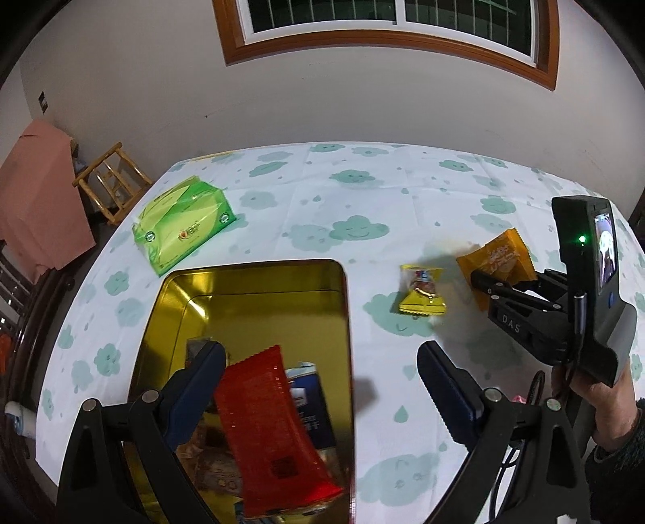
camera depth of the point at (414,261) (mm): 255
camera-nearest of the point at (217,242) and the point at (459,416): point at (459,416)
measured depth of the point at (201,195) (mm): 279
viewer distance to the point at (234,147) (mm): 1109
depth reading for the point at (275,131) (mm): 1031
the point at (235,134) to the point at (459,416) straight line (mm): 1330
